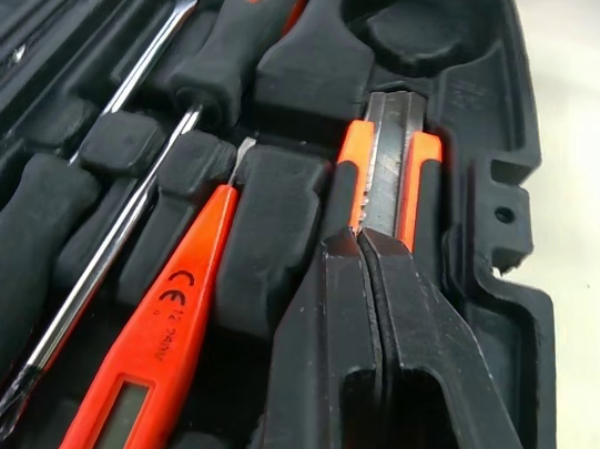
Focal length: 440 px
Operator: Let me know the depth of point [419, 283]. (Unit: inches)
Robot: ~2.9 in
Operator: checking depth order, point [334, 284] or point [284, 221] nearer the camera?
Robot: Point [334, 284]
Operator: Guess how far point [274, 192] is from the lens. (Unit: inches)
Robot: ~4.4 in
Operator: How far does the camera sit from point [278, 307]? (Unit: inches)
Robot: ~3.8 in
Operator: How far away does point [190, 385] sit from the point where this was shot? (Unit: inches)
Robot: ~3.9 in
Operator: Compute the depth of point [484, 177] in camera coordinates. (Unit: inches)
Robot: ~4.3 in
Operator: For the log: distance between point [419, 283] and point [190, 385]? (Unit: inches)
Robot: ~2.3 in
